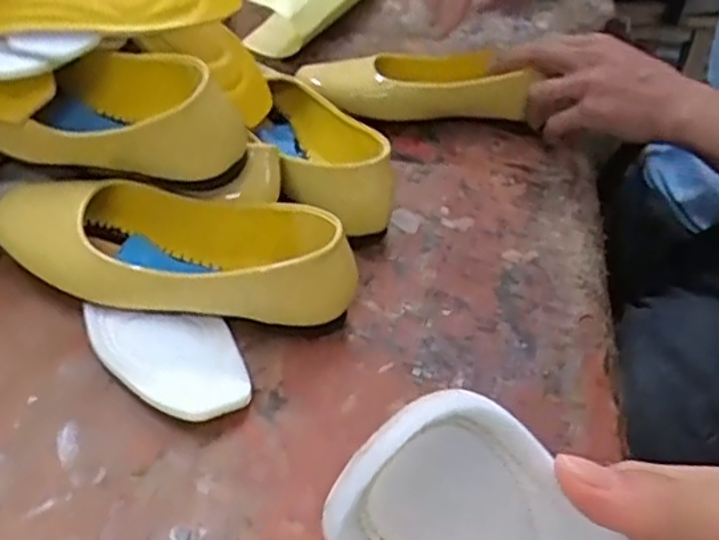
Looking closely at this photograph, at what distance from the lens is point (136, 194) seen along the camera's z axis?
0.542 m

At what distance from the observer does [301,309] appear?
49.6cm

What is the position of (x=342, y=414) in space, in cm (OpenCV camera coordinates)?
(-1.0, 8.8, 46.7)

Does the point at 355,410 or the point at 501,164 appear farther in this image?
the point at 501,164

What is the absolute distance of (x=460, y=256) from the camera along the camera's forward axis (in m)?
0.575

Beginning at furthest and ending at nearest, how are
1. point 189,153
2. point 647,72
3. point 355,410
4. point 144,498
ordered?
point 647,72 > point 189,153 > point 355,410 > point 144,498

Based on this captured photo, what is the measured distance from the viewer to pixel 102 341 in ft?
1.586

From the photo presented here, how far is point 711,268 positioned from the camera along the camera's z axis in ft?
2.241

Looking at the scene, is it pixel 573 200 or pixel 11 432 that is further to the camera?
pixel 573 200

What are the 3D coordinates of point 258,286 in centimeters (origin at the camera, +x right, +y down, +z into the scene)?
(-6.4, 1.0, 48.6)

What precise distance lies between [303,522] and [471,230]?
275 mm

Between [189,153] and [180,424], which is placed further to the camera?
[189,153]

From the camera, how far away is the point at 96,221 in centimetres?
55.8

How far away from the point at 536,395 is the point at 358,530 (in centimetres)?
31.9

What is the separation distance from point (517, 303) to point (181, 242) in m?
0.242

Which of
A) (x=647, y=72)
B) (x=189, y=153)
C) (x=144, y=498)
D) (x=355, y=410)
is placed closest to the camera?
(x=144, y=498)

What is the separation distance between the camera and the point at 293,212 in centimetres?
51.1

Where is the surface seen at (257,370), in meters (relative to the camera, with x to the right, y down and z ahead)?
(-0.063, 0.062, 0.477)

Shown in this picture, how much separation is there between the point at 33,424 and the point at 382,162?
274mm

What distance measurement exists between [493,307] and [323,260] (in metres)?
0.132

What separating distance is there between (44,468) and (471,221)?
35.1 cm

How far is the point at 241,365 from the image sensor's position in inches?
18.61

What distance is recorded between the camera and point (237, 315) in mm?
497
